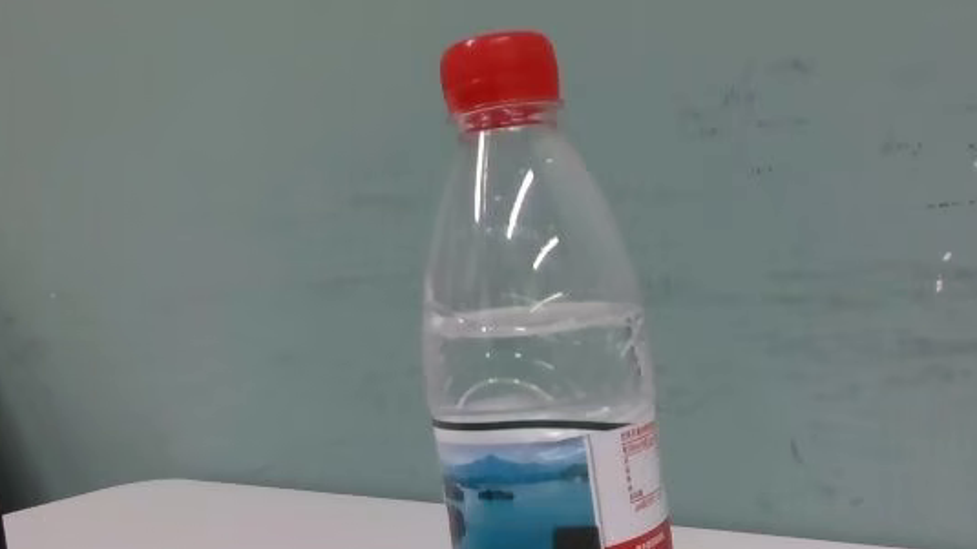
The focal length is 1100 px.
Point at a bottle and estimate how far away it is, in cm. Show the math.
Pixel: (537, 371)
Edge pixels: (424, 376), (647, 350)
Size in the image = sqrt((647 - 424)^2 + (376 - 350)^2) = 225 px
Actual size ≈ 6.1 cm
Distance from the camera = focal length * actual size / size in the image = 1100 * 6.1 / 225 = 29.8 cm
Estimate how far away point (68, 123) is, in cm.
96.6
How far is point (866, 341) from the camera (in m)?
0.543
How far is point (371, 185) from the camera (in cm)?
74.4
